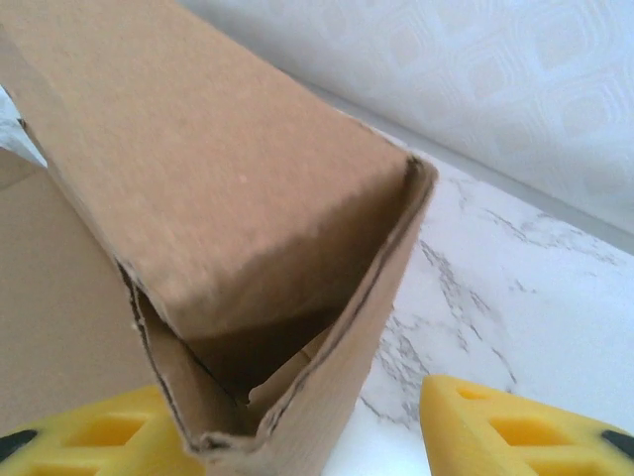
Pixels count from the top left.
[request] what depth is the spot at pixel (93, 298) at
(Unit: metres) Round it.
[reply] Roughly 0.23 m from the viewpoint.
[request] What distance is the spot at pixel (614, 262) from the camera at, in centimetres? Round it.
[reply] It's 24 cm away.
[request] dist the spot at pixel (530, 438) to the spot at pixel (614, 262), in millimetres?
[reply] Close to 221 mm.
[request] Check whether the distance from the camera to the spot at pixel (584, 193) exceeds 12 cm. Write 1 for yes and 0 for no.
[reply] 1
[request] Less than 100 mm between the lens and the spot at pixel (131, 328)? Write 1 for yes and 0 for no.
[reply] 0
